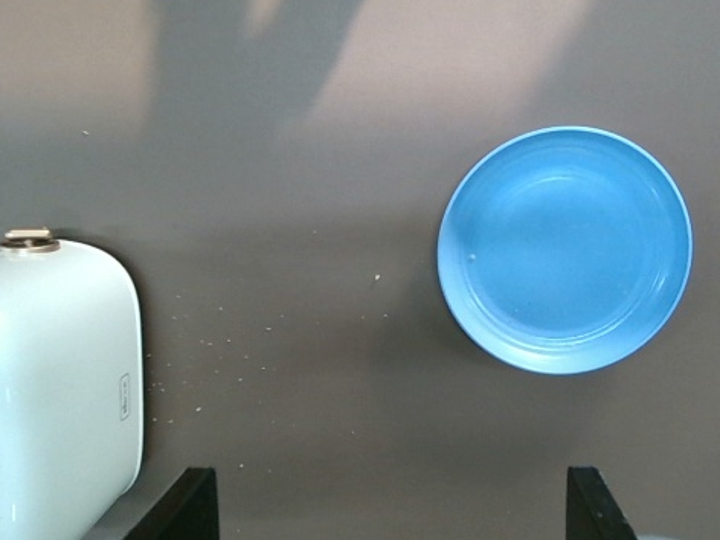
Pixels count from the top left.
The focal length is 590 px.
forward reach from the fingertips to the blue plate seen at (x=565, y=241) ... 32.1 centimetres
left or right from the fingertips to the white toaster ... Left
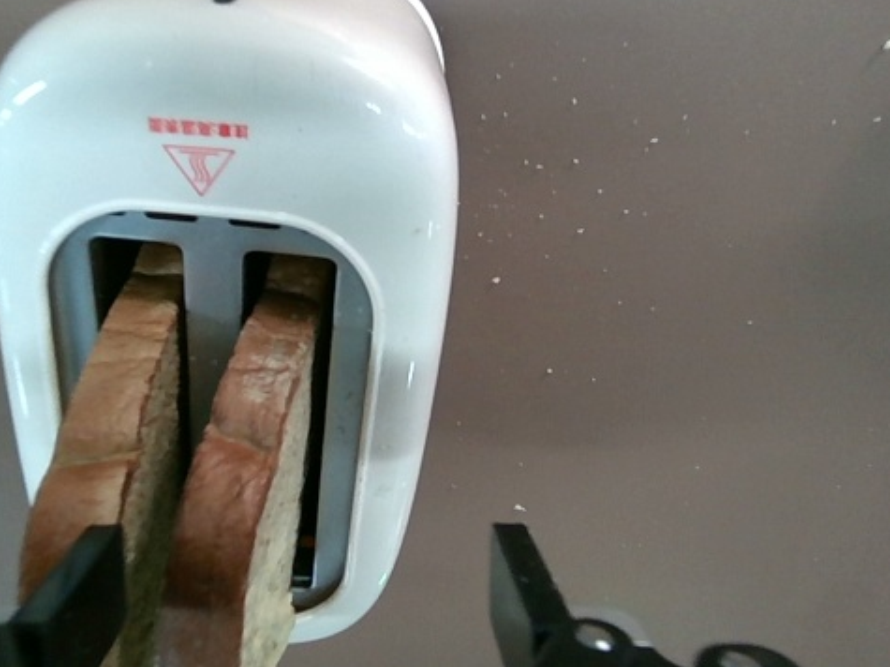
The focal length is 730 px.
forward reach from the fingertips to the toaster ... 1.1 centimetres
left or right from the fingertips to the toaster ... Left
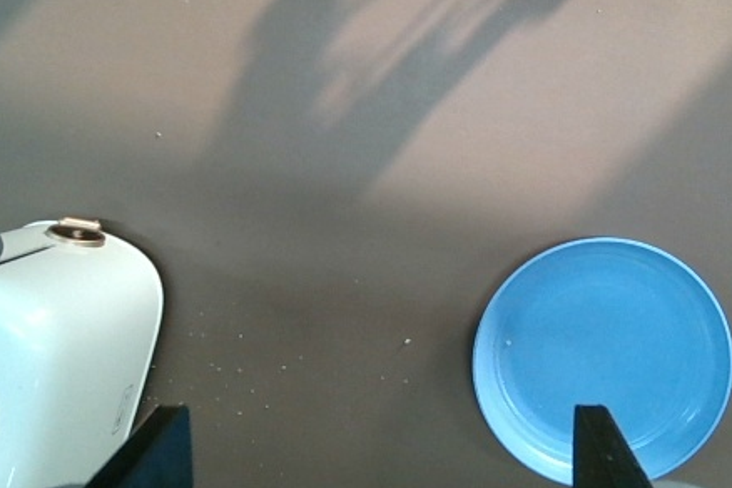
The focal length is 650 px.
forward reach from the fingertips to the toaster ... 19.4 centimetres
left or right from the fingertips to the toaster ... Left
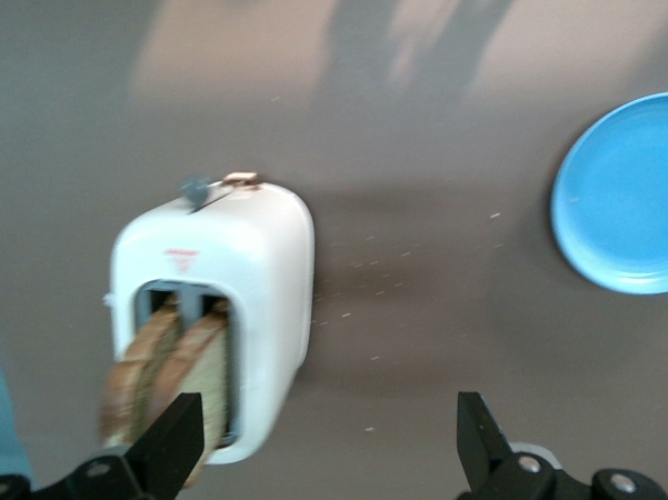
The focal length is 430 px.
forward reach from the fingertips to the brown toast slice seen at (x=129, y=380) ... 11.5 centimetres
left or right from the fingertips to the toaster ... Left
